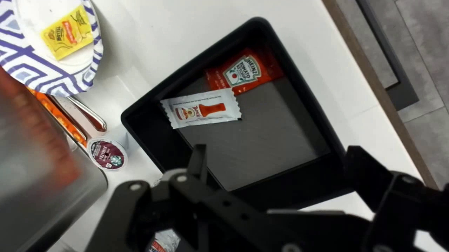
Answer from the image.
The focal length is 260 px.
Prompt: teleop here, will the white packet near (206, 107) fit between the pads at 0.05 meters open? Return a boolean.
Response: true

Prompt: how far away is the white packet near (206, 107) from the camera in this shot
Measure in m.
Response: 0.273 meters.

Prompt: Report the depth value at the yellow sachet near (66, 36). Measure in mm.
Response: Around 278 millimeters.

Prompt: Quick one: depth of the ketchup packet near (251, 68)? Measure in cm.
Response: Approximately 24.2 centimeters.

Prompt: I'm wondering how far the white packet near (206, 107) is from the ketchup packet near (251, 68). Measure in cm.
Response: Approximately 6.5 centimeters.

